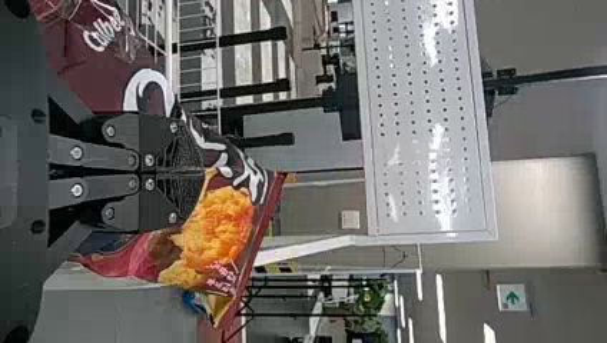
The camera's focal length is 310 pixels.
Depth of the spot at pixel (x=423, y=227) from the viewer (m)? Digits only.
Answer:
0.478
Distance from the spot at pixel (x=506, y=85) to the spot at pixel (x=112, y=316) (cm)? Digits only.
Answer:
213.2
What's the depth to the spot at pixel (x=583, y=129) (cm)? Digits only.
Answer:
201.5
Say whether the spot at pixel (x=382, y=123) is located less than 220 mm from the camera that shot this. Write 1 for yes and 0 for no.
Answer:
0
